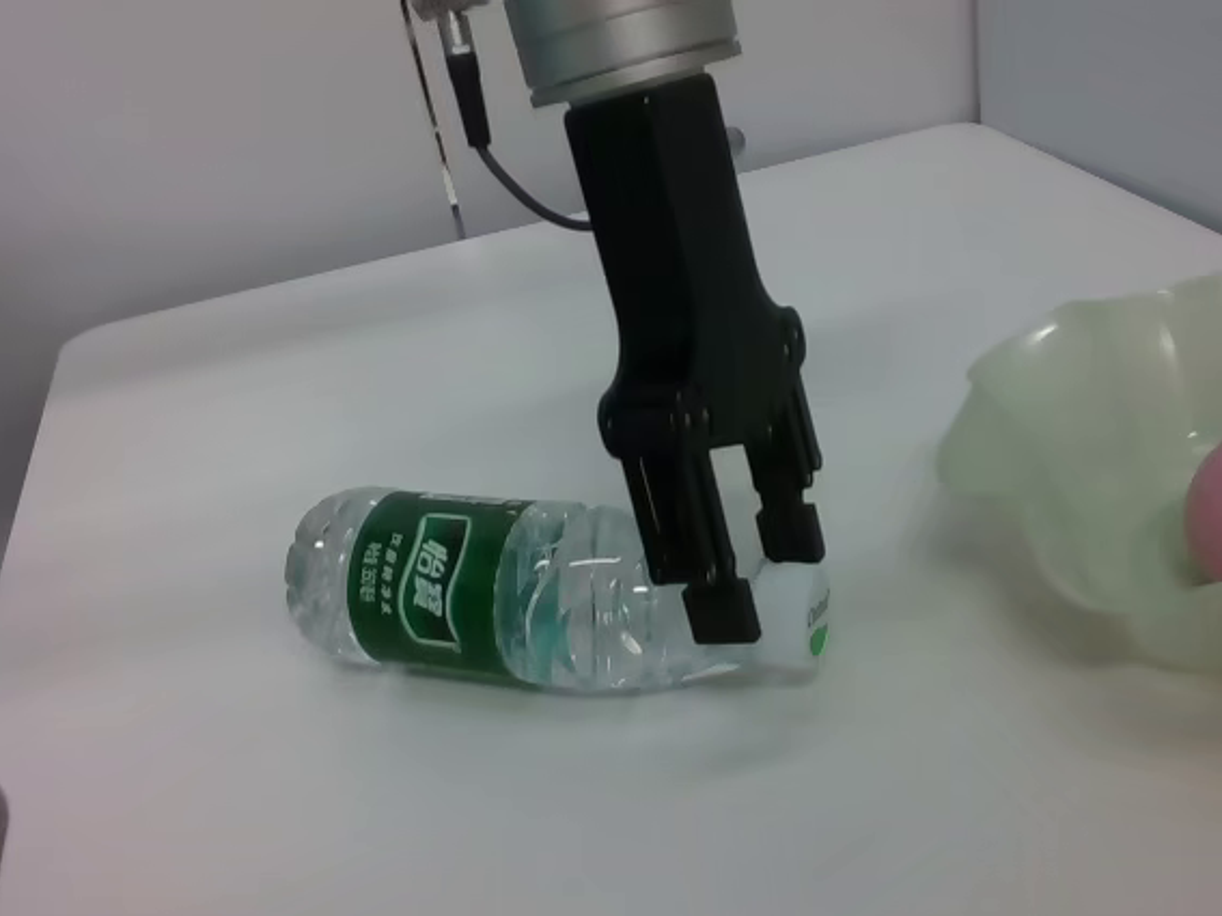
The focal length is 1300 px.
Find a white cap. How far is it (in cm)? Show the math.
Location: (792, 591)
Edge pixels: (790, 565), (790, 671)
Size in the image = 671 - 565 = 106 px
True size ≈ 3.2 cm
Distance = focal length · true size / size in the image = 1300 · 3.2 / 106 = 39.2 cm
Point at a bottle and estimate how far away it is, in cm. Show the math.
Location: (533, 593)
Edge pixels: (288, 564), (825, 628)
Size in the image = √((825 - 288)² + (628 - 564)²) = 541 px
True size ≈ 18.1 cm
Distance = focal length · true size / size in the image = 1300 · 18.1 / 541 = 43.5 cm
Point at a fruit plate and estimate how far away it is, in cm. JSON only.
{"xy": [1093, 414], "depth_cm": 47.8}
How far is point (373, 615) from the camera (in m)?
0.419
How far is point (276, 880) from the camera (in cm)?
37.8
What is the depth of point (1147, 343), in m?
0.487
